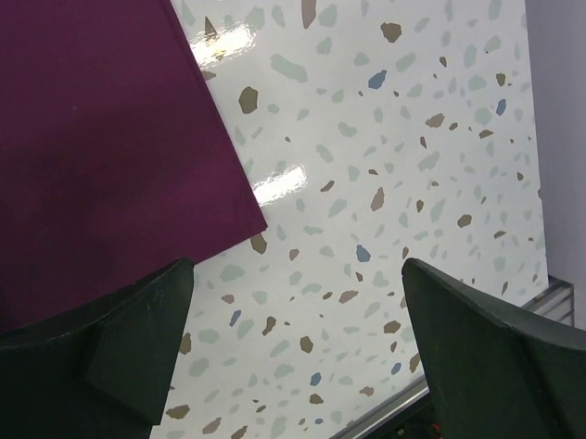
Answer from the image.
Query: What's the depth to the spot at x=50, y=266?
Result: about 0.248 m
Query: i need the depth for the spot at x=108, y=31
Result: about 0.227 m
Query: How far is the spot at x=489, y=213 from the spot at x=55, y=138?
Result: about 0.396 m
